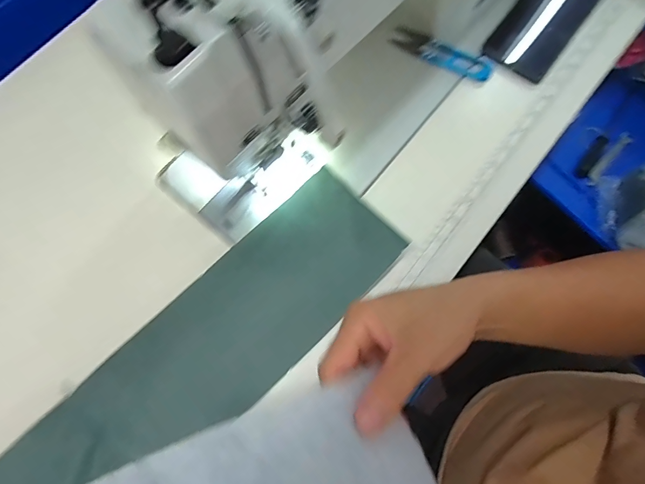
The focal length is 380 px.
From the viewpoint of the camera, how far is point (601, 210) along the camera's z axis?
2.082 feet

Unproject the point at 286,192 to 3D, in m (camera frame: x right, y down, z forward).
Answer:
(-0.036, -0.050, 0.389)

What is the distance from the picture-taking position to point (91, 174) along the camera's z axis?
0.488m

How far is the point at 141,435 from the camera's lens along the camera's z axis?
1.076 feet

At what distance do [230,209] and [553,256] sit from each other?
93.1cm

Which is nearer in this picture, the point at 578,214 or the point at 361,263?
the point at 361,263

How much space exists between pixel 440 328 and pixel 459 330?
14 mm

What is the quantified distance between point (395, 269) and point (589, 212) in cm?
48.1

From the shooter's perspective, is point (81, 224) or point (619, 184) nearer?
point (81, 224)

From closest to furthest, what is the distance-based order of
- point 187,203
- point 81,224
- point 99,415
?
point 99,415
point 187,203
point 81,224

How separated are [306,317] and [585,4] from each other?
1.528ft

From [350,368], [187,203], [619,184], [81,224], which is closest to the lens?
[350,368]

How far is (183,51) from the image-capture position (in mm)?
180

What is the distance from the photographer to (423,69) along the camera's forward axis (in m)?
0.425

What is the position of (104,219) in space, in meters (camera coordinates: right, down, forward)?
(-0.285, -0.029, 0.502)

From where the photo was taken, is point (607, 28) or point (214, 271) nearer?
point (214, 271)

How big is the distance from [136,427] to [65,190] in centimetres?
31.0

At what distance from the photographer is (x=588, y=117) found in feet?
2.286

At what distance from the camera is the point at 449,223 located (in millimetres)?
371

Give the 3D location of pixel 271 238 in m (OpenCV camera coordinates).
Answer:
(-0.051, -0.003, 0.382)

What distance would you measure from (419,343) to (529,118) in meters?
0.299

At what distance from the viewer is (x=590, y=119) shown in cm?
69.8

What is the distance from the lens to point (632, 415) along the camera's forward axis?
30.5 centimetres
